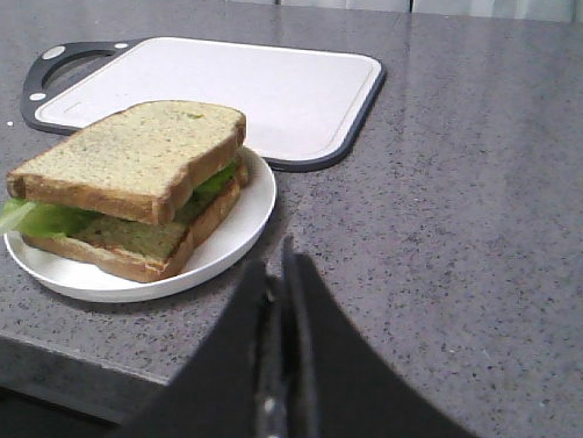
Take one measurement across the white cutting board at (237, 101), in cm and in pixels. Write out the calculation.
Physical size ≈ 30.7 cm
Edge pixels: (71, 86), (364, 114)
Size in the image = √((364 − 71)² + (114 − 86)²) = 294 px
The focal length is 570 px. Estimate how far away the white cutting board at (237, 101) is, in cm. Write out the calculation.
Depth = focal length × physical size ÷ size in the image = 570 × 30.7 ÷ 294 = 59.5 cm
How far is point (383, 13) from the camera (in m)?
0.796
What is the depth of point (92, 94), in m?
0.588
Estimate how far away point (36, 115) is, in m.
0.550
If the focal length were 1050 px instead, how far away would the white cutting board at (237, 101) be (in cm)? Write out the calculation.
Depth = focal length × physical size ÷ size in the image = 1050 × 30.7 ÷ 294 = 109.6 cm
